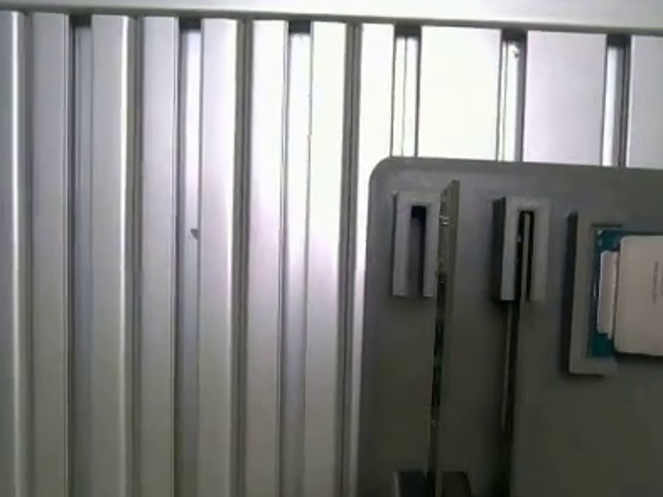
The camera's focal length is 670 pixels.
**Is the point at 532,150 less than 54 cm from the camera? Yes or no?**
yes

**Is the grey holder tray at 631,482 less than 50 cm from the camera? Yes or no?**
yes

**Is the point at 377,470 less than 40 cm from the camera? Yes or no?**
yes

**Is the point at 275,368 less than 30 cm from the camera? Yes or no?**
yes

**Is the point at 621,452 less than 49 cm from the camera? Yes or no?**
yes

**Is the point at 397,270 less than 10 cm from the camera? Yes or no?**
no

